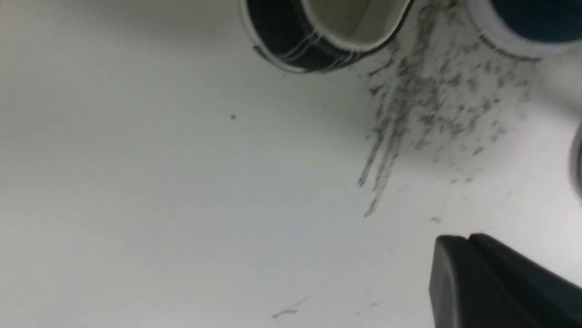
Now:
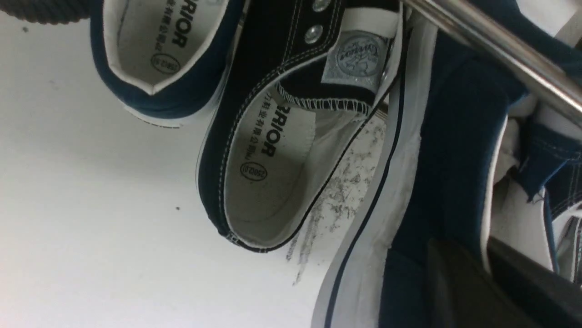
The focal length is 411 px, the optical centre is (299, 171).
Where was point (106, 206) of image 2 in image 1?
[148, 114]
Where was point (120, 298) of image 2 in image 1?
[166, 223]
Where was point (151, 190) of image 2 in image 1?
[198, 95]
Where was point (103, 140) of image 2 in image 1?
[142, 35]
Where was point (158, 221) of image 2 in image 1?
[208, 133]
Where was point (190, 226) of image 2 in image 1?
[245, 140]
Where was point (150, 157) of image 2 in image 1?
[196, 55]
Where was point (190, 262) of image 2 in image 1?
[245, 183]
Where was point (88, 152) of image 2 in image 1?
[125, 49]
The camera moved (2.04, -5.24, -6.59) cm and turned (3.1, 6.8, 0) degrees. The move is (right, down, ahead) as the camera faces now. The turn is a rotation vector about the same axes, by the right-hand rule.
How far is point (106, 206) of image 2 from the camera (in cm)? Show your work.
In image 1: (148, 114)
Lens distortion: small
Corrected for the turn = (148, 114) rotated by (-3.1, -6.8, 0) degrees = (91, 134)
Disparity in y = 134 − 206 = -72 px
Pixels from centre = 134 − 171 = -37 px
Depth = (focal length × move down − pixels from centre × move ahead) / disparity = (411 × (-5.24) − (-37) × (-6.59)) / (-72) = (-2153.64 − 243.83) / (-72) = -2397.47 / (-72) = 33.3 cm
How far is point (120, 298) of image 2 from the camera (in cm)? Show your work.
In image 1: (166, 223)
Lens distortion: small
Corrected for the turn = (166, 223) rotated by (-3.1, -6.8, 0) degrees = (108, 249)
Disparity in y = 249 − 298 = -49 px
Pixels from centre = 249 − 171 = 78 px
Depth = (focal length × move down − pixels from centre × move ahead) / disparity = (411 × (-5.24) − 78 × (-6.59)) / (-49) = (-2153.64 − (-514.02)) / (-49) = -1639.62 / (-49) = 33.5 cm
